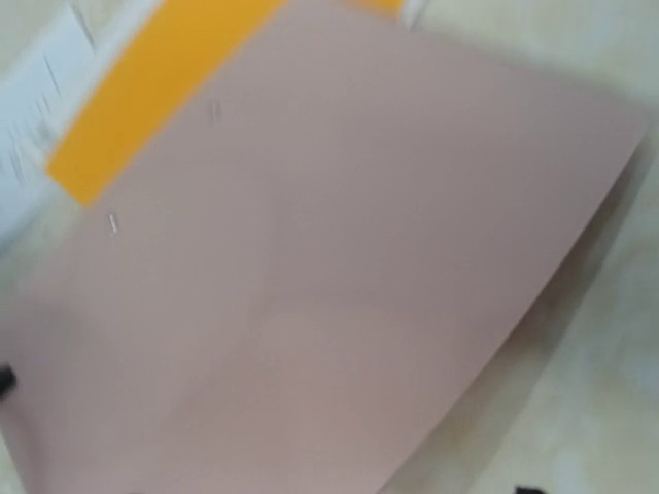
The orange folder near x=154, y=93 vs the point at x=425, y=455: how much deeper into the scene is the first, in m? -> I'd say 0.140 m.
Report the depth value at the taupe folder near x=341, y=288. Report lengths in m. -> About 0.240 m.
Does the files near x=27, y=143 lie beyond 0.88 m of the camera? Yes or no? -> no
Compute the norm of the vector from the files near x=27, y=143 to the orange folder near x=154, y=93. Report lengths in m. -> About 0.169 m.
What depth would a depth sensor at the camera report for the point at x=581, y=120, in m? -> Estimated at 0.239 m.
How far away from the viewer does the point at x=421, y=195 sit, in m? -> 0.247 m, roughly.
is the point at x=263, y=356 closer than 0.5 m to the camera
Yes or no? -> yes
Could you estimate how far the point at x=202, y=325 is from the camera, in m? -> Estimated at 0.256 m.
